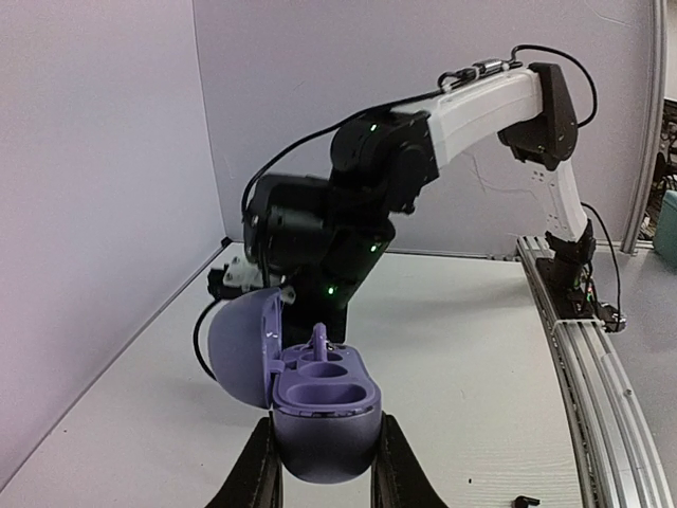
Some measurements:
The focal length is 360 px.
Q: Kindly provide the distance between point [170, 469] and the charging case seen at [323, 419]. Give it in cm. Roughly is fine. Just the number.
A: 42
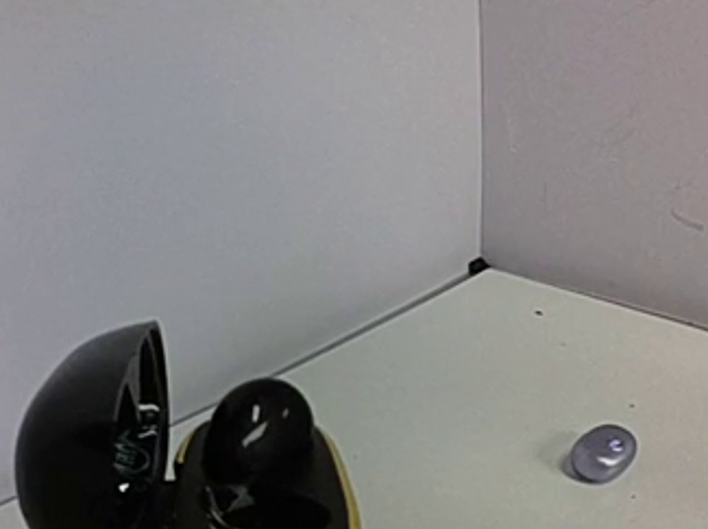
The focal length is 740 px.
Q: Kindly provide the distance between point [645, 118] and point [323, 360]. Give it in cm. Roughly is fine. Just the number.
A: 48
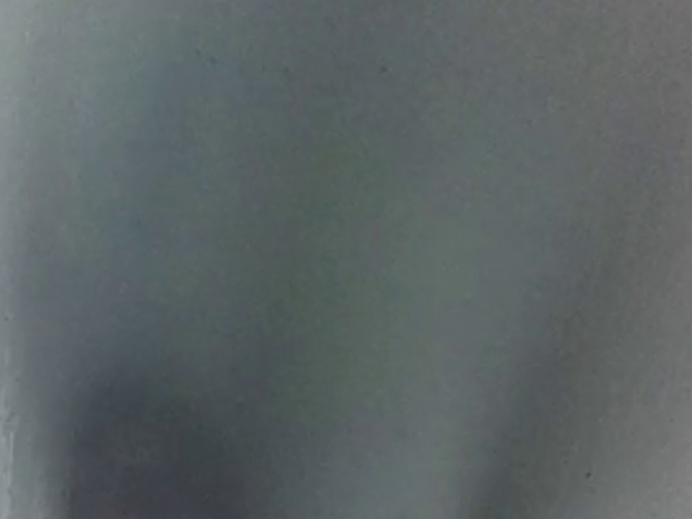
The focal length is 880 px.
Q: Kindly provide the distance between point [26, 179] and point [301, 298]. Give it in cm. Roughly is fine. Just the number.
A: 3
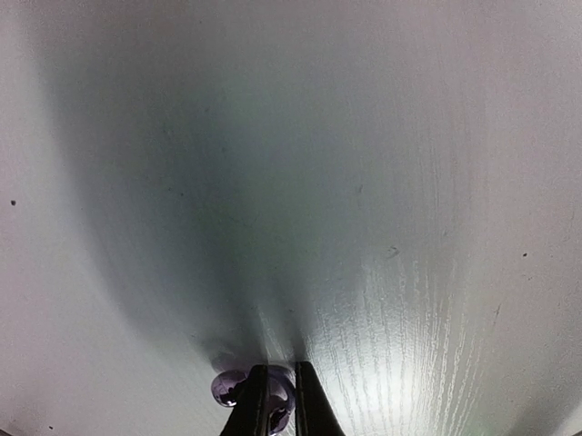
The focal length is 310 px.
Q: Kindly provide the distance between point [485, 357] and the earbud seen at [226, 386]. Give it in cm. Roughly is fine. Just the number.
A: 10
